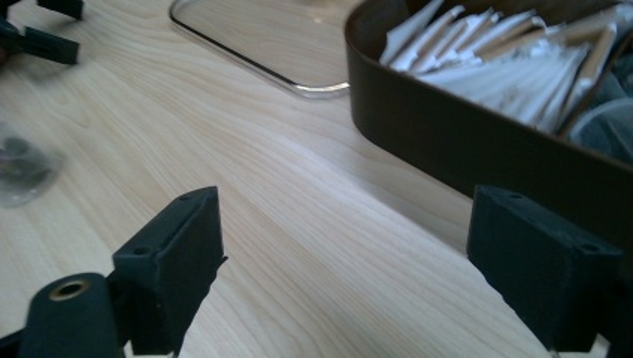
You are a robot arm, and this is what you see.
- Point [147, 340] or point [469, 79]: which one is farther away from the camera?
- Point [469, 79]
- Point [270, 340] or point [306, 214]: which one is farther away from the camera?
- Point [306, 214]
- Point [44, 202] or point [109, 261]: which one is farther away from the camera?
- Point [44, 202]
